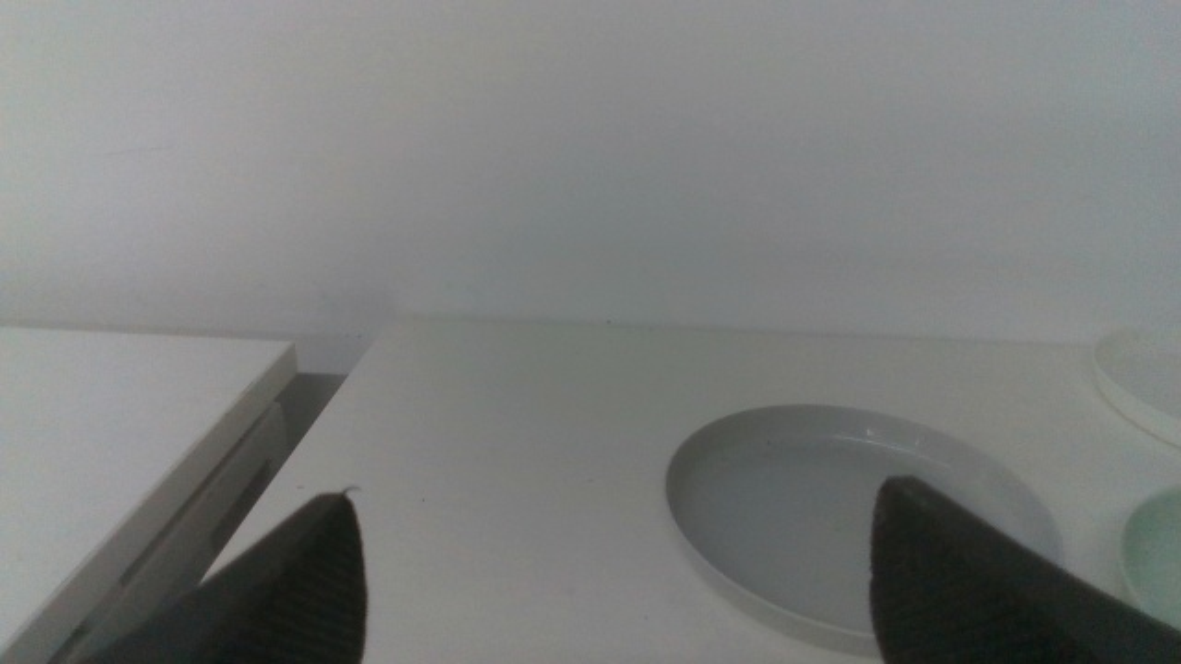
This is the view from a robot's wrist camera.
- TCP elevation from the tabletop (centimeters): 19.0
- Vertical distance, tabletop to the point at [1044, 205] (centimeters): 10.8
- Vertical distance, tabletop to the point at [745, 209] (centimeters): 9.8
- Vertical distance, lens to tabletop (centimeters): 26.8
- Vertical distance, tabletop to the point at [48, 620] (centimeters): 0.0
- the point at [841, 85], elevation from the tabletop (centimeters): 18.7
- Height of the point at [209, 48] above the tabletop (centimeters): 20.1
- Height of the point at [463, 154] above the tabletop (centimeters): 13.3
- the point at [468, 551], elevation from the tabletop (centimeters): 0.0
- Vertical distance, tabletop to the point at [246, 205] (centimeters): 8.9
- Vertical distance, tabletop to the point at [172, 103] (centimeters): 16.2
